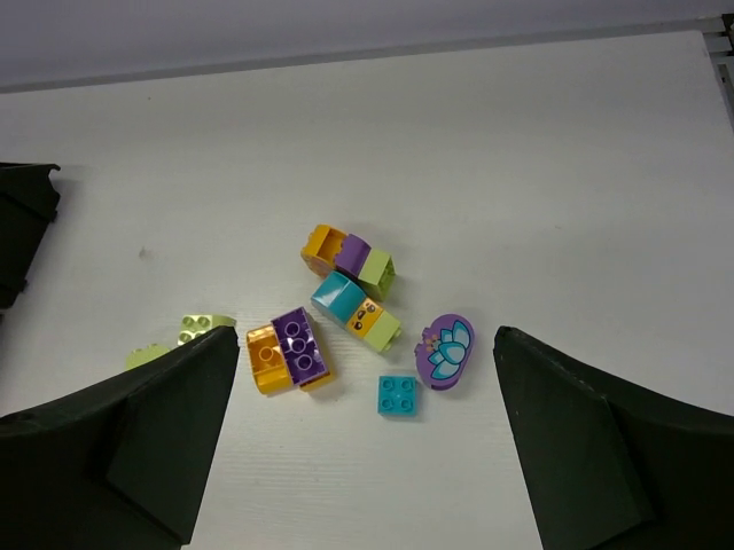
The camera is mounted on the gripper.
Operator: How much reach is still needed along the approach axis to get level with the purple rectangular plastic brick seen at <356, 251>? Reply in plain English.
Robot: Approximately 0.19 m.
